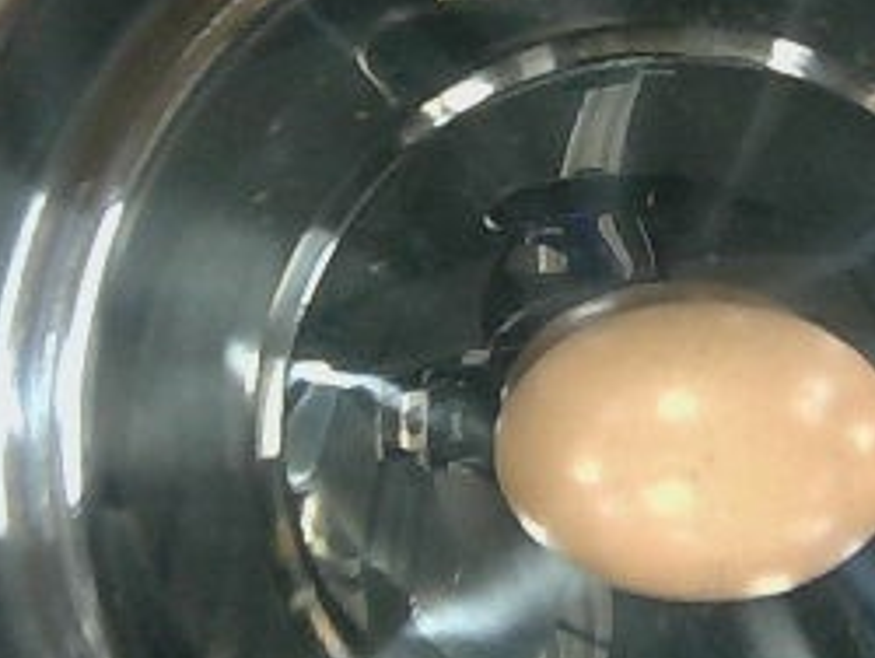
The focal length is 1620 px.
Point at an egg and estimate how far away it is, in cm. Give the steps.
Pixel: (698, 446)
Opposite edges: (700, 295), (700, 600)
Span in pixels = 600 - 295 = 305 px
True span ≈ 4.4 cm
Depth = focal length × true span / span in pixels = 1620 × 4.4 / 305 = 23.4 cm
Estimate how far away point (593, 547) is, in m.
0.230
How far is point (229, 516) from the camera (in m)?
0.251
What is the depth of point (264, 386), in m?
0.252
